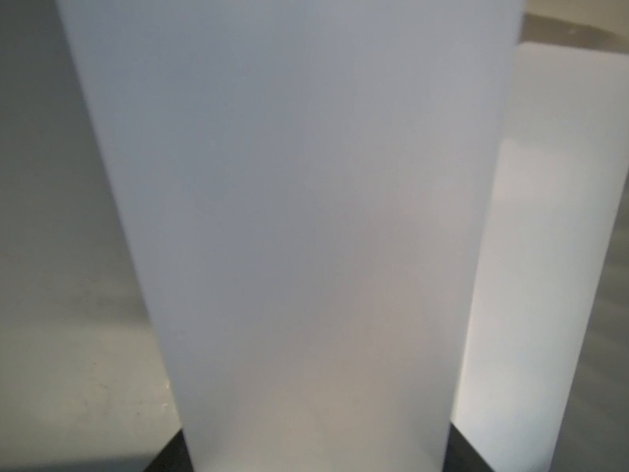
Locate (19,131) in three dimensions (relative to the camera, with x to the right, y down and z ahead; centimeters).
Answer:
(-9.3, -3.1, 8.8)

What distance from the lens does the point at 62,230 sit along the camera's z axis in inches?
3.77

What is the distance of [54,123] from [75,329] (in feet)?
0.227

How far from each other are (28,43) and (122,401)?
0.123 meters

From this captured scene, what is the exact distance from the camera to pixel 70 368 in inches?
4.18

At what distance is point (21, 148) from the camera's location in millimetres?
89

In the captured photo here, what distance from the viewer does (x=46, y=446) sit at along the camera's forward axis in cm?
11.1

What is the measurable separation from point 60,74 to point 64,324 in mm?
81

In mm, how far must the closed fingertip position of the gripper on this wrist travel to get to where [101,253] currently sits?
95

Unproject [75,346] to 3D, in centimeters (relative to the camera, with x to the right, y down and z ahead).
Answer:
(-9.3, 4.0, 10.5)

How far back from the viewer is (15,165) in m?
0.090

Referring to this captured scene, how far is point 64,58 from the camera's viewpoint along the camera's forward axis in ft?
0.284

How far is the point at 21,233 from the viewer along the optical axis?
0.308 ft

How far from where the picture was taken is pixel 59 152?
0.299 feet

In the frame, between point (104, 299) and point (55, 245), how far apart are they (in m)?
0.023

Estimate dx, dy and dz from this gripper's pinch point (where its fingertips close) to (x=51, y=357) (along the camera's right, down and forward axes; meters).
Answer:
(-0.105, -0.010, 0.011)

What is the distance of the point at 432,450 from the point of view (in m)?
0.061

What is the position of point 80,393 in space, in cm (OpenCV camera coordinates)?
(-9.5, 6.0, 10.9)
